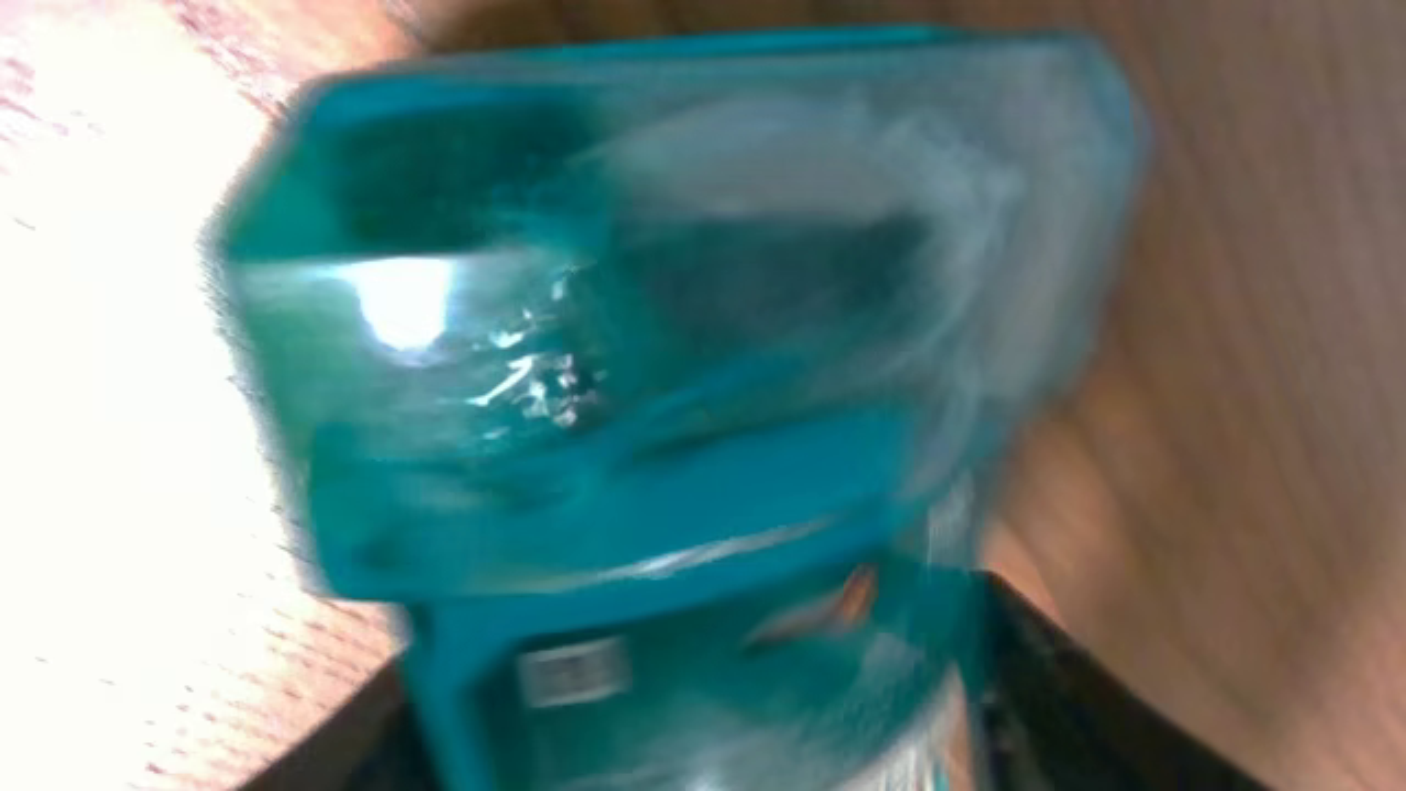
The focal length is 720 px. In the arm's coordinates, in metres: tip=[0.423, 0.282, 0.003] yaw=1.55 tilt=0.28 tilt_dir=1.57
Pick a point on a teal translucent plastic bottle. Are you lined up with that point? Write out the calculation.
Teal translucent plastic bottle: at (710, 614)
Going straight down, the gripper lands at: (675, 600)
Offset right in the picture ≈ -0.005 m, after correcting for the viewing angle (in raw pixels, the point is right of the landing spot)
Offset up in the picture ≈ 0.027 m
Picture right, in the arm's axes = (cos(yaw), sin(yaw)) = (cos(1.55), sin(1.55)) = (0.021, 1.000)
Picture up, in the arm's axes = (-sin(yaw), cos(yaw)) = (-1.000, 0.021)
Move = offset right × picture right + offset up × picture up = -0.005 × (0.021, 1.000) + 0.027 × (-1.000, 0.021) = (-0.027, -0.004) m
Target = tip + move = (0.423, 0.282) + (-0.027, -0.004) = (0.396, 0.278) m
Length of the move = √((-0.027)² + (-0.004)²) = 0.027 m
Lined up (within 0.02 m)? 0.027 ≥ 0.02, so no
